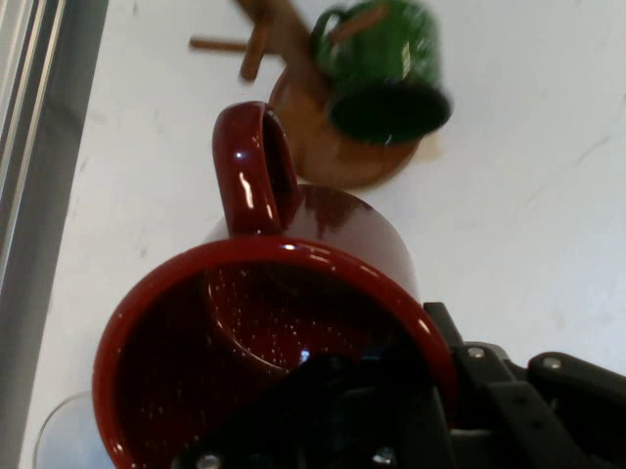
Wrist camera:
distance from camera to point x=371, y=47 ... 15.3in.
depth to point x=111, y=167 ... 24.1in.
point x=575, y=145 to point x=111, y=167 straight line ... 17.3in.
